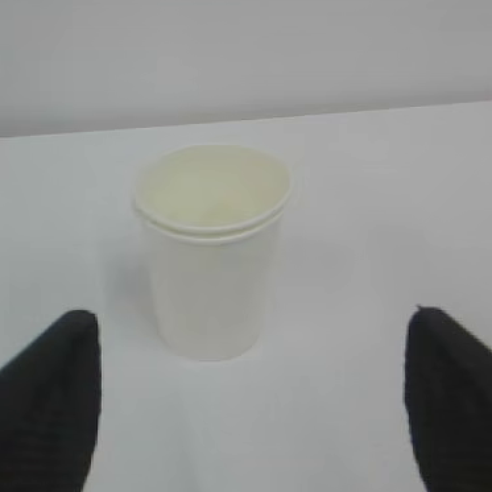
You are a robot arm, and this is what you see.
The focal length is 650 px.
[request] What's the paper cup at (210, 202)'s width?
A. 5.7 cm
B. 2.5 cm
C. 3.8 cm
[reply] A
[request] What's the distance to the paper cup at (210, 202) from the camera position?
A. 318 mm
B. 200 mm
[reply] A
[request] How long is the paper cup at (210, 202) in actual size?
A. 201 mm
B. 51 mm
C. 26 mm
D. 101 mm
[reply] D
